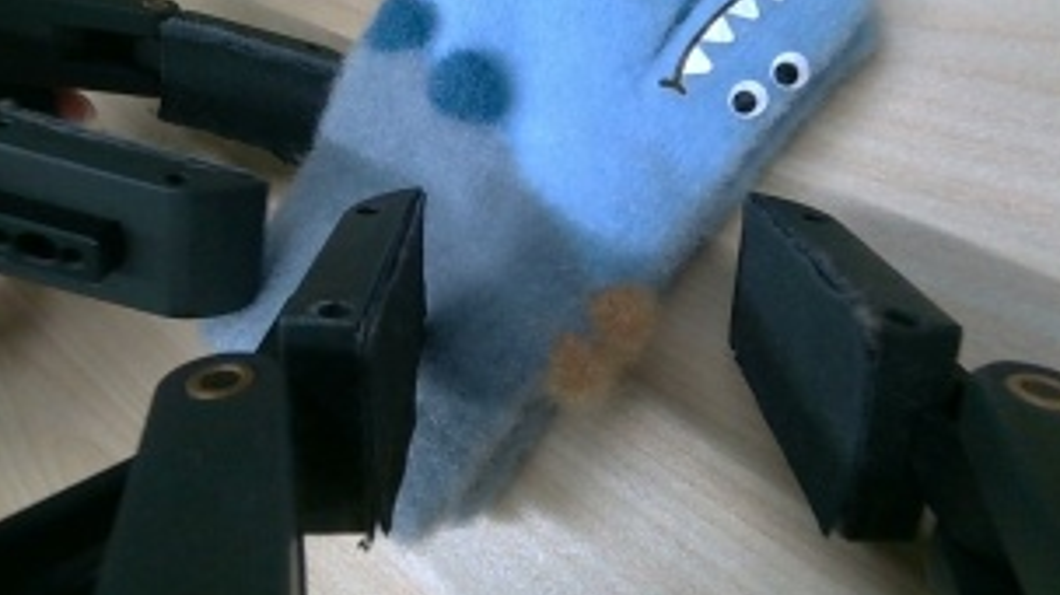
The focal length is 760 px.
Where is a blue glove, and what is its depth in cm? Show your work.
Location: (617, 29)
Opposite edges: (382, 4), (698, 243)
Apparent size = sqrt((698 - 382)**2 + (243 - 4)**2) = 396 px
Real size ~ 7.0 cm
Depth = focal length * real size / apparent size = 760 * 7.0 / 396 = 13.4 cm
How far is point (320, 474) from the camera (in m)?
0.071
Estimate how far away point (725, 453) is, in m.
0.110
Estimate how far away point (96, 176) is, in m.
0.103
